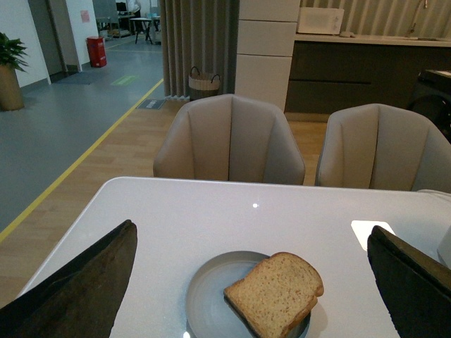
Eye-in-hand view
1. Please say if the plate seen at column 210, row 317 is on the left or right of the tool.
Left
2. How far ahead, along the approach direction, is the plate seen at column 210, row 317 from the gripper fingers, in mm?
189 mm
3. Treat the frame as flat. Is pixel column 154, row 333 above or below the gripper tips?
Below
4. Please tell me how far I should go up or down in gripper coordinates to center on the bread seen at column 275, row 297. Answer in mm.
Down: 320 mm
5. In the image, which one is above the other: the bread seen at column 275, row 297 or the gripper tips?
The gripper tips
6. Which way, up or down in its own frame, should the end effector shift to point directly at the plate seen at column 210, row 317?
Down
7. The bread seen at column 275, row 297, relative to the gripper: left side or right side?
Right
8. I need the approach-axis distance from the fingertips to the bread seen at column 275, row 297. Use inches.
8.1 in
